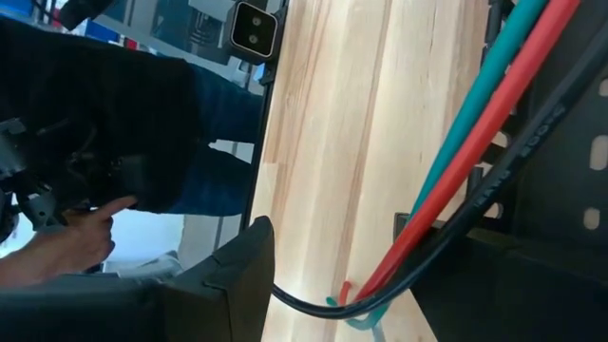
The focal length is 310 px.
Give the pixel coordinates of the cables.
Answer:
(462, 157)

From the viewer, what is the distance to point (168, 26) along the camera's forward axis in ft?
4.293

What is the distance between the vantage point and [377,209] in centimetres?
19.1

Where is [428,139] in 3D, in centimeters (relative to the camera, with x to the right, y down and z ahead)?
(6.9, -1.9, 17.0)

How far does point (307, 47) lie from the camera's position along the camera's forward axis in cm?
27.9

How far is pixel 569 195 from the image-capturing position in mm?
118

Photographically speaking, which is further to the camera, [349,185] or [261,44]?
[261,44]

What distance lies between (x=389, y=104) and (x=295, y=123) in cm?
10.1

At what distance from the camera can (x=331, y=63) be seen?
249mm

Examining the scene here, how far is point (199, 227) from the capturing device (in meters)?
1.790

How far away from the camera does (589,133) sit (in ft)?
0.380

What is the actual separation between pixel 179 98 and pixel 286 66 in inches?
16.74

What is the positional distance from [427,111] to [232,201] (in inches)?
24.74

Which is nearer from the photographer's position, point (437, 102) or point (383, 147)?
point (437, 102)

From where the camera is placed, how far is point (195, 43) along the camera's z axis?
1.368 m

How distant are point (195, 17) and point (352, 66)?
1.326 meters

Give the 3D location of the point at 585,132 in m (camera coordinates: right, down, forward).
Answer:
(0.108, -0.015, 0.117)
